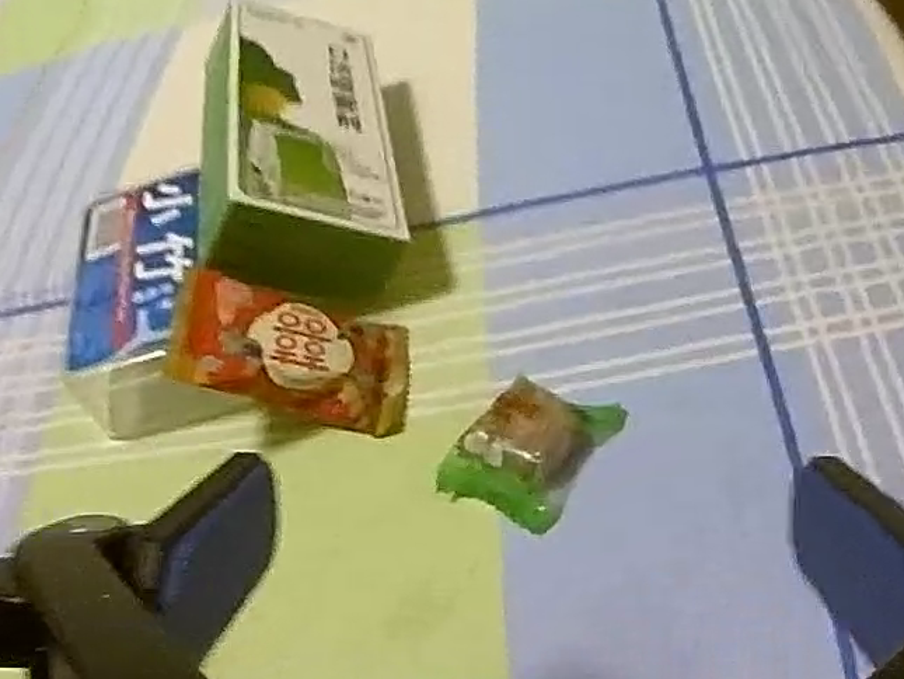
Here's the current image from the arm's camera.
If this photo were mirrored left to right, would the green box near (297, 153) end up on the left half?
no
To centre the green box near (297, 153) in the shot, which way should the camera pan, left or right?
left
